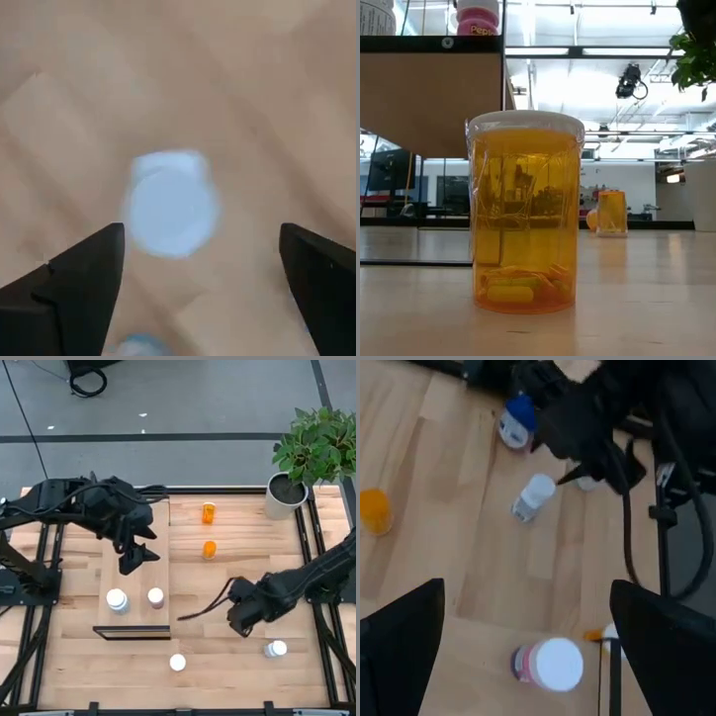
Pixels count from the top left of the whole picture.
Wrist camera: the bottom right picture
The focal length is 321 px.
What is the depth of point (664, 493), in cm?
65.1
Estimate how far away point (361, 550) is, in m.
0.453
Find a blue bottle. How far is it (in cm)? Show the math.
Position in the image: (517, 420)
Edge pixels: (517, 397), (517, 449)
Size in pixels = 449 - 397 = 52 px
True size: about 8.6 cm
Depth = focal length * true size / size in pixels = 321 * 8.6 / 52 = 53.1 cm
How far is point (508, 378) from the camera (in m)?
0.600
